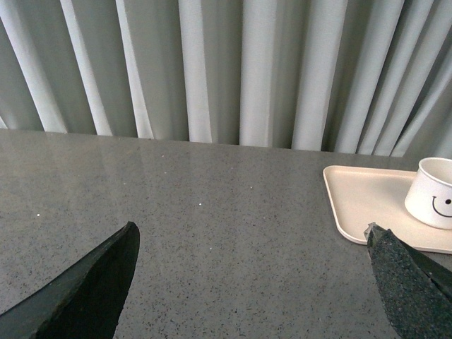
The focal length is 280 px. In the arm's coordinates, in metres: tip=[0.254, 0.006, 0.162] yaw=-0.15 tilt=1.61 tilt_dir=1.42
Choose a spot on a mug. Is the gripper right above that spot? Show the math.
Mug: at (432, 202)
Spot straight below the gripper: below the picture
Gap right in the picture ≈ 0.306 m
Gap up in the picture ≈ 0.272 m
Picture right, in the arm's axes = (cos(yaw), sin(yaw)) = (cos(-0.15), sin(-0.15)) = (0.989, -0.149)
Picture up, in the arm's axes = (-sin(yaw), cos(yaw)) = (0.149, 0.989)
Move = gap right × picture right + gap up × picture up = 0.306 × (0.989, -0.149) + 0.272 × (0.149, 0.989) = (0.343, 0.223) m
Goal = tip + move = (0.254, 0.006) + (0.343, 0.223) = (0.597, 0.229) m
Length of the move = √(0.343² + 0.223²) = 0.409 m
Lined up (within 0.02 m)? 0.409 ≥ 0.02, so no
